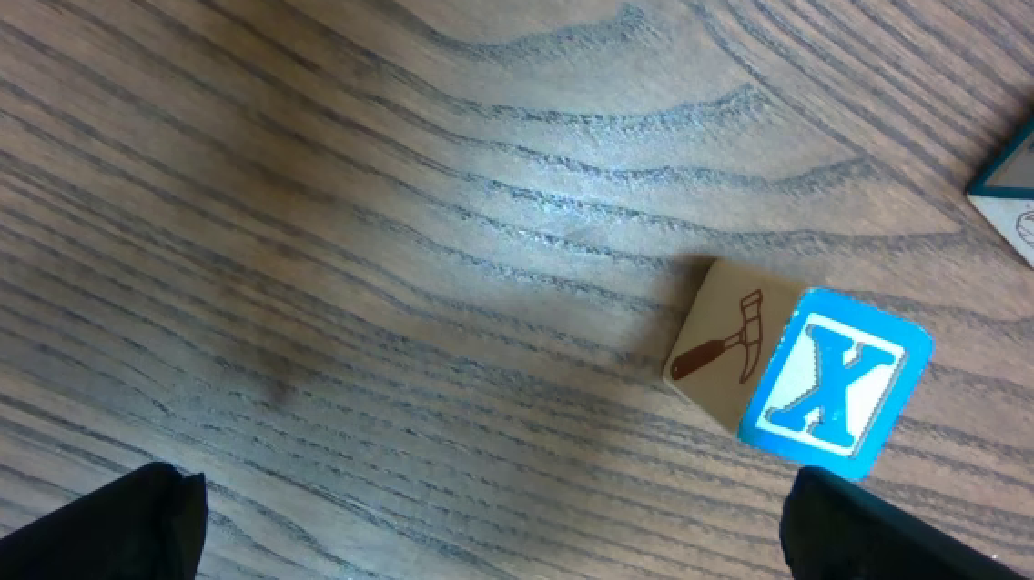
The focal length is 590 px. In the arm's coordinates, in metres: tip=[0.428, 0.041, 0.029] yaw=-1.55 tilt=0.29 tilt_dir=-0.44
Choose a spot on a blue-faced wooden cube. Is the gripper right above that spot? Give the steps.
Blue-faced wooden cube: pixel (794, 360)
Going straight down, the gripper lands at: (445, 412)
Gap right in the image ~ 0.059 m
Gap up in the image ~ 0.020 m
Image right, in the arm's axes = (cos(yaw), sin(yaw)) = (cos(-1.55), sin(-1.55)) = (0.021, -1.000)
Image up, in the arm's axes = (-sin(yaw), cos(yaw)) = (1.000, 0.021)
Move = gap right * image right + gap up * image up = 0.059 * (0.021, -1.000) + 0.020 * (1.000, 0.021) = (0.021, -0.059) m
New position = tip + move = (0.428, 0.041) + (0.021, -0.059) = (0.449, -0.018) m
Length of the move = sqrt(0.021**2 + (-0.059)**2) = 0.063 m
Lined up (within 0.02 m)? 0.063 >= 0.02, so no
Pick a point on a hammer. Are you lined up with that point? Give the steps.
Hammer: pixel (698, 359)
Going straight down, the gripper lands at: (445, 412)
Gap right in the image ~ 0.052 m
Gap up in the image ~ 0.014 m
Image right, in the arm's axes = (cos(yaw), sin(yaw)) = (cos(-1.55), sin(-1.55)) = (0.021, -1.000)
Image up, in the arm's axes = (-sin(yaw), cos(yaw)) = (1.000, 0.021)
Move = gap right * image right + gap up * image up = 0.052 * (0.021, -1.000) + 0.014 * (1.000, 0.021) = (0.015, -0.052) m
New position = tip + move = (0.428, 0.041) + (0.015, -0.052) = (0.443, -0.011) m
Length of the move = sqrt(0.015**2 + (-0.052)**2) = 0.054 m
Lined up (within 0.02 m)? 0.054 >= 0.02, so no
